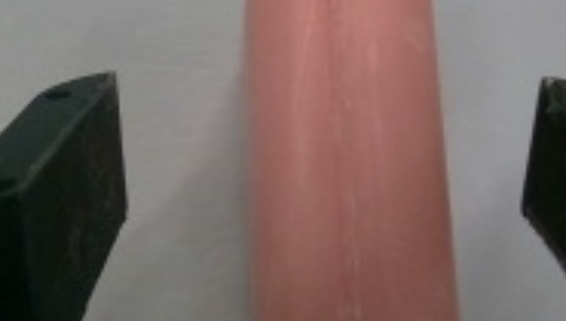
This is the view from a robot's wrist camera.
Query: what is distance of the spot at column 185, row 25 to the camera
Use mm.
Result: Approximately 152mm.
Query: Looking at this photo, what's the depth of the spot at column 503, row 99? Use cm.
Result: Maybe 15.5cm.
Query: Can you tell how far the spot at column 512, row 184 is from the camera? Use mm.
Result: Close to 151mm.
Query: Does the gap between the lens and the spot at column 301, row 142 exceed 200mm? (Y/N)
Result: N
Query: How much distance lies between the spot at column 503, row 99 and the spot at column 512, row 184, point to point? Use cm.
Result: Best guess: 2.0cm.
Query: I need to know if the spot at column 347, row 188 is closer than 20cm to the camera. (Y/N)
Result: Y
